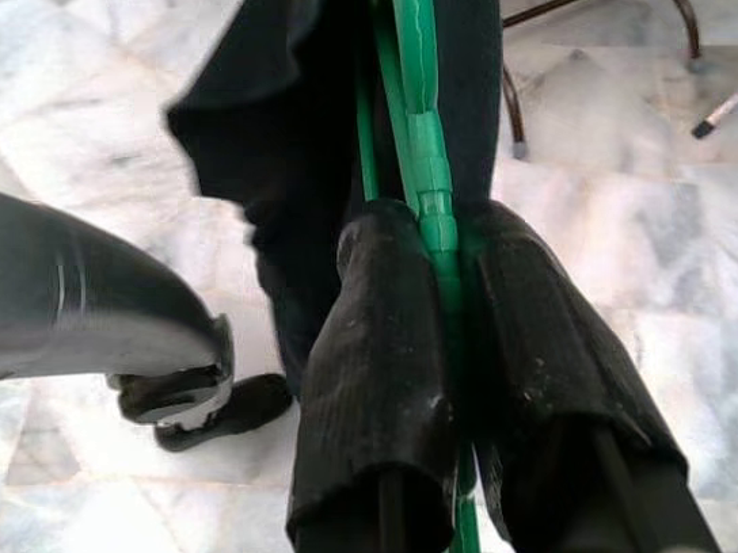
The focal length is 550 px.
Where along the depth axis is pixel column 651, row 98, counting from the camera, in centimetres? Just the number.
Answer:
102.1
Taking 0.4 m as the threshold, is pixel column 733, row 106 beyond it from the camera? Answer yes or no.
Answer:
Yes
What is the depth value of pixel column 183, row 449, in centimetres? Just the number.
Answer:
74.1
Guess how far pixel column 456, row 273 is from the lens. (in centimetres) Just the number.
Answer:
7.8
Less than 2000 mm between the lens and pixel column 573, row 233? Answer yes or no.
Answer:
Yes
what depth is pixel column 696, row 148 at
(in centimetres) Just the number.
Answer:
97.5
